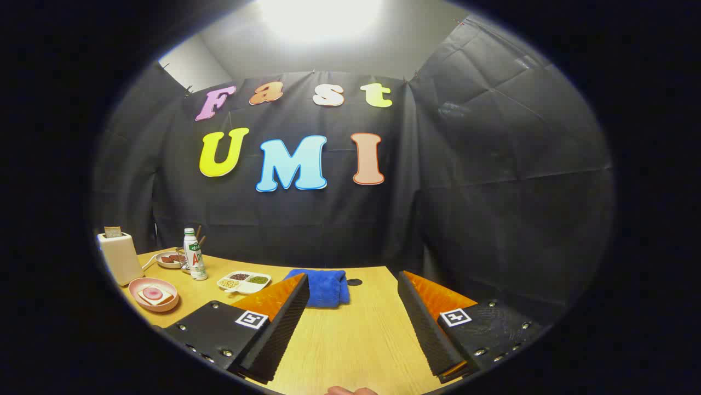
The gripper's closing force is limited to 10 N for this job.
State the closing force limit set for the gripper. The gripper's closing force is limited to 10 N.
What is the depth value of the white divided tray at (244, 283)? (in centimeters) 43.7cm
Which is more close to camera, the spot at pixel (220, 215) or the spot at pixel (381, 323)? the spot at pixel (381, 323)
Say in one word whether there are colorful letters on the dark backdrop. Yes
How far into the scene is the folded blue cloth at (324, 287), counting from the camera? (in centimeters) 39.8cm
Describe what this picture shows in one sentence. A fisheye view past two gripper jaws shows a wooden table with a blue cloth, a divided tray, dishes, a bottle and a white toaster, in front of a black backdrop with colorful letters reading "Fast UMI".
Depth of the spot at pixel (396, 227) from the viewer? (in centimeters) 88.9cm
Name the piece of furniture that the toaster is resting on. A wooden table.
